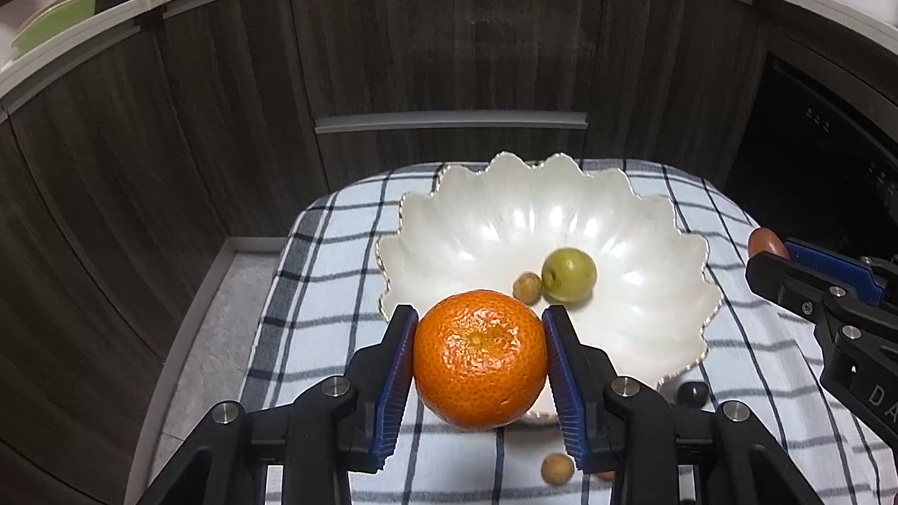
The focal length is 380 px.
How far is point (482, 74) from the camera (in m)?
0.703
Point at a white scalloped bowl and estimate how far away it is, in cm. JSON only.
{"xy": [485, 228], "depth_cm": 39.3}
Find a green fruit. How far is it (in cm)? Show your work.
Location: (568, 270)
Edge pixels: (541, 275), (596, 275)
Apparent size = 596 - 541 = 55 px
True size ≈ 4.7 cm
Distance = focal length * true size / apparent size = 380 * 4.7 / 55 = 32.5 cm
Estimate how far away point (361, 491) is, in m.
0.205
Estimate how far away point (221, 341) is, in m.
0.796
